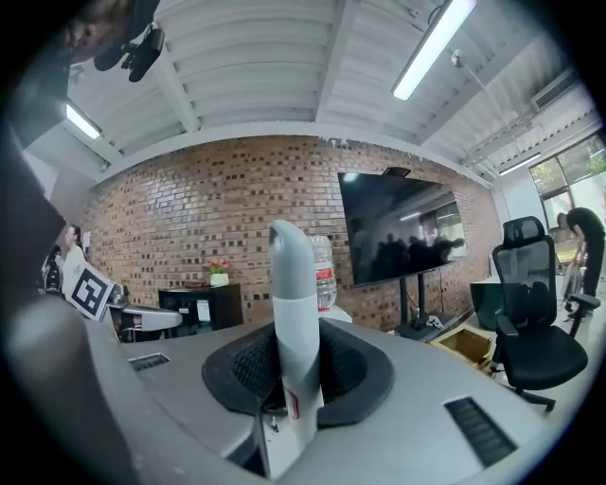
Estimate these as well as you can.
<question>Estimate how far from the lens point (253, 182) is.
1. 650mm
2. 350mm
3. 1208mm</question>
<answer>3</answer>
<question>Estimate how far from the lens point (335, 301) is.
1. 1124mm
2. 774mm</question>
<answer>1</answer>
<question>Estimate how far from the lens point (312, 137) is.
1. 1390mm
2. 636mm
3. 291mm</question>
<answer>1</answer>
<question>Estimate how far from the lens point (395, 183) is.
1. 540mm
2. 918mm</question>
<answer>2</answer>
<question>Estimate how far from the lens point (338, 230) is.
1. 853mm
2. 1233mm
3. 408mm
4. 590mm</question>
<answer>2</answer>
